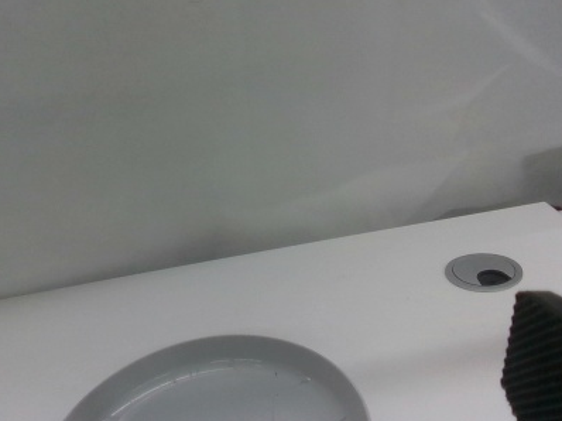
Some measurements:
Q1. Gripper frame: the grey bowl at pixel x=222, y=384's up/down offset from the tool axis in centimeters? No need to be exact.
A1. down by 21 centimetres

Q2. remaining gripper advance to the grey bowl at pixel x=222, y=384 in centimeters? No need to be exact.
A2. 25 centimetres

